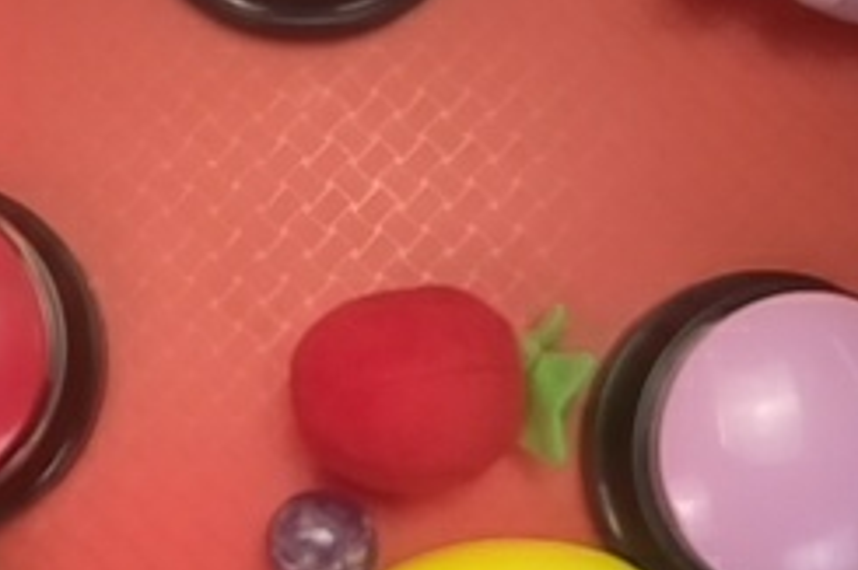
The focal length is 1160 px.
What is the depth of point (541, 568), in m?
0.257
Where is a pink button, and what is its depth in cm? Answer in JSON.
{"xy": [810, 456], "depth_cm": 24.4}
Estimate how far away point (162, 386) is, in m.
0.281
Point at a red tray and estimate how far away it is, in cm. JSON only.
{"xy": [292, 141], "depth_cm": 28.4}
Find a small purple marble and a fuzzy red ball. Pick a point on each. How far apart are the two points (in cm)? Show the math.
Small purple marble: pixel (316, 547), depth ~ 25.8 cm
Fuzzy red ball: pixel (411, 382), depth ~ 24.3 cm
Difference across the image ~ 4.1 cm
Depth difference = 25.8 - 24.3 = 1.5 cm
Distance = sqrt(difference across the image**2 + depth difference**2) = sqrt(4.1**2 + 1.5**2) = 4.4 cm
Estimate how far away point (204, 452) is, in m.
0.280
